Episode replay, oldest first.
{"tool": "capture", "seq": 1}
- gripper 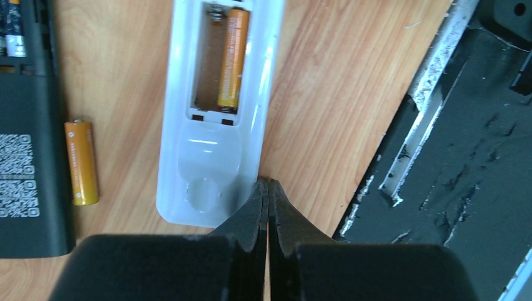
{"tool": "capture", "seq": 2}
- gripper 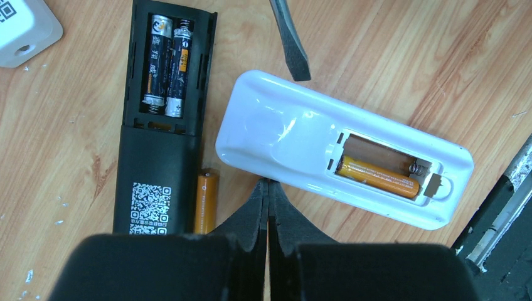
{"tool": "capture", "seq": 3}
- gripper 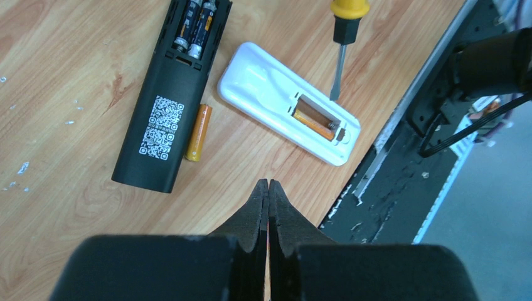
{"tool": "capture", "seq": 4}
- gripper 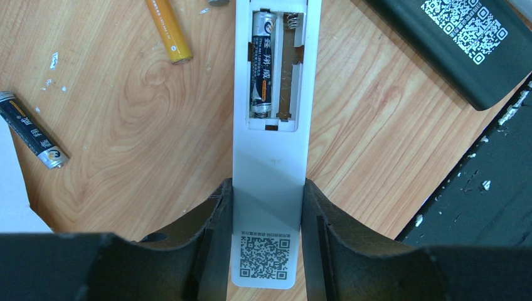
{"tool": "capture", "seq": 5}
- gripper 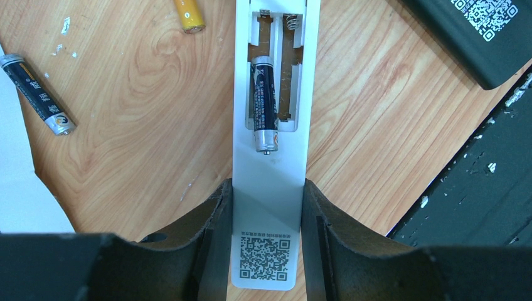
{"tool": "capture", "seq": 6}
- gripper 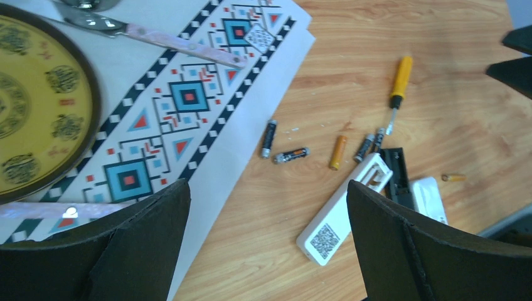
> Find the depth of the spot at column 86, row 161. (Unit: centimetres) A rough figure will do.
about 22 centimeters
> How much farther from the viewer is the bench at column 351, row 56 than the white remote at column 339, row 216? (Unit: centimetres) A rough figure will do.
about 7 centimeters
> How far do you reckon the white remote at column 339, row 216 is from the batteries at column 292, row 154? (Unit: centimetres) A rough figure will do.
about 8 centimeters
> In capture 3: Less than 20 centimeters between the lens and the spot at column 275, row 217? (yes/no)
yes
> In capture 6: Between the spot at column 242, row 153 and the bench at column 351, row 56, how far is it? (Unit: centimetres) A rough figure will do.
about 21 centimeters
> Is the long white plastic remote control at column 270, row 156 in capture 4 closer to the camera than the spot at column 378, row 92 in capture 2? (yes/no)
yes
